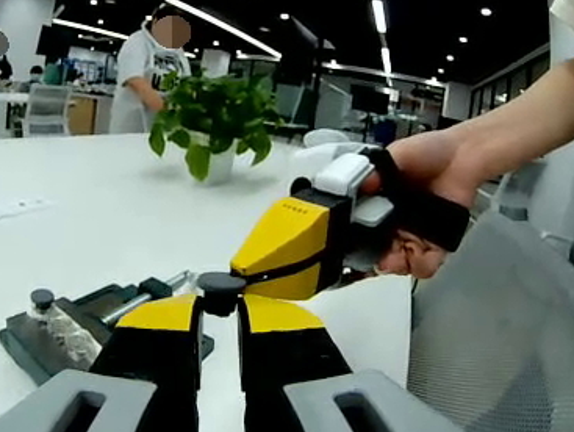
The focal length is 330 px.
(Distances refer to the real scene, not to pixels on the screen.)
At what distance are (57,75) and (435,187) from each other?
3.95m

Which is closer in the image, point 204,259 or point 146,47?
point 204,259

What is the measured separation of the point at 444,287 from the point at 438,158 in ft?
0.80

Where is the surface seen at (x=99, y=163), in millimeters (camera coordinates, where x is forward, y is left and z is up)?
(790, 508, 132)

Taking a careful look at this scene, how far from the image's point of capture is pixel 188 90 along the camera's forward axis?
2.455 ft

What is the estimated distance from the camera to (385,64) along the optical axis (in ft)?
18.51

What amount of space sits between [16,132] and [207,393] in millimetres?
3595

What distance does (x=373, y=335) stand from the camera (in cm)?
35.8

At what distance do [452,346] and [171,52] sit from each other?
176.0cm

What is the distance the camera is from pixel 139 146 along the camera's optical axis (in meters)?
1.14

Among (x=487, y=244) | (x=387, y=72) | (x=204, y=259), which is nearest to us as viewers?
(x=487, y=244)

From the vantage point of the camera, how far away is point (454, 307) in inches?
13.82

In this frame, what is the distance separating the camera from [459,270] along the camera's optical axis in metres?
0.39

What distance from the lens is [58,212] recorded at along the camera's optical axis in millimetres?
456

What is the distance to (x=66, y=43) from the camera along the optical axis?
2996 mm

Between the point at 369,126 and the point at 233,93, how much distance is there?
468.9 centimetres

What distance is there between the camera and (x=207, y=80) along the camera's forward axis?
0.75 meters

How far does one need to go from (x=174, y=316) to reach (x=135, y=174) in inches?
30.18

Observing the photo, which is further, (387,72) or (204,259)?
(387,72)

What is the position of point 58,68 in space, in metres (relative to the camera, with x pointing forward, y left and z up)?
(2.790, 2.535, 1.610)

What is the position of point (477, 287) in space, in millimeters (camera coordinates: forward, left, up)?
(336, -226, -91)

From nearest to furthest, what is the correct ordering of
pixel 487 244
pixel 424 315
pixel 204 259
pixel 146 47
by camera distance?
pixel 487 244 → pixel 424 315 → pixel 204 259 → pixel 146 47

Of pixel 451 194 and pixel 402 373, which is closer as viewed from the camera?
pixel 451 194
